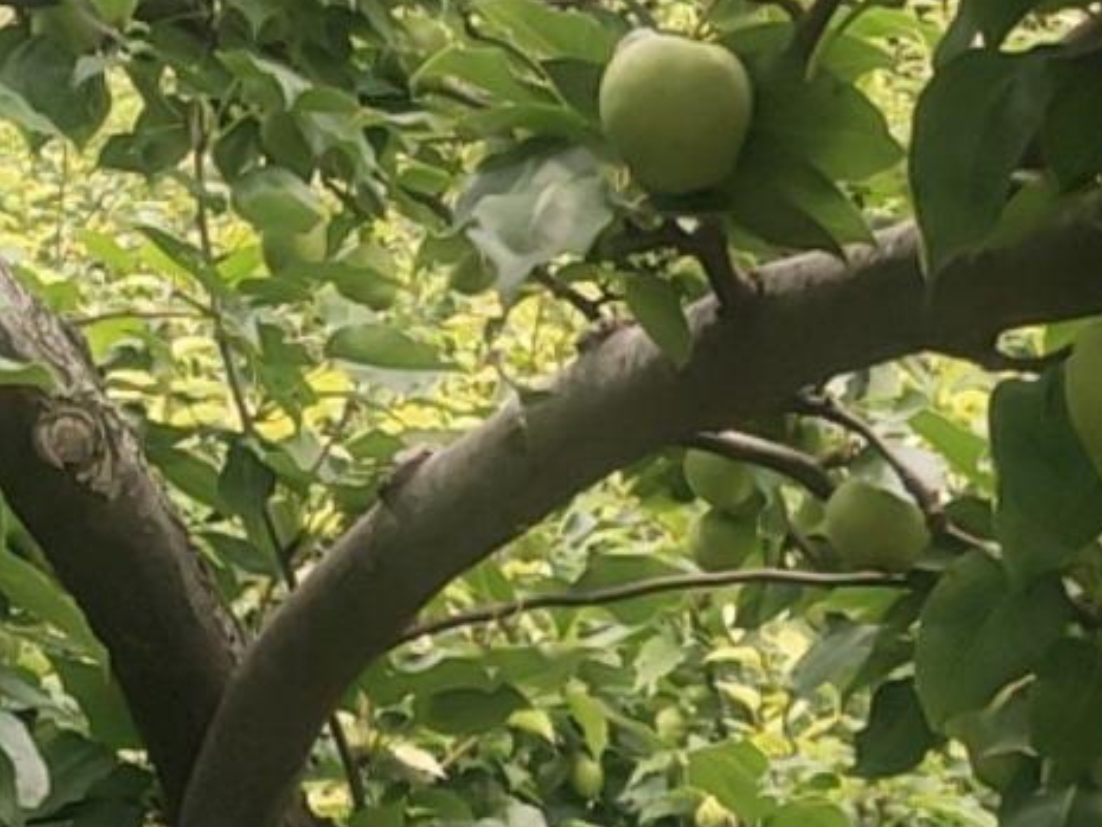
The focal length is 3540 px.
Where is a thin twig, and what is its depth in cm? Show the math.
Location: (633, 593)
Edges: (392, 640), (894, 574)
Size in pixels = √((894 - 392)² + (640 - 574)²) = 506 px
Actual size ≈ 24.0 cm
Depth = focal length × actual size / size in pixels = 3540 × 24.0 / 506 = 167.9 cm
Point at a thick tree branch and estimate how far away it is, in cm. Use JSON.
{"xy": [569, 460], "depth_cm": 146.0}
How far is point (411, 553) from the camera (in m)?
1.53
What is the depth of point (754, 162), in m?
1.33
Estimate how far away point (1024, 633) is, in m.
1.35
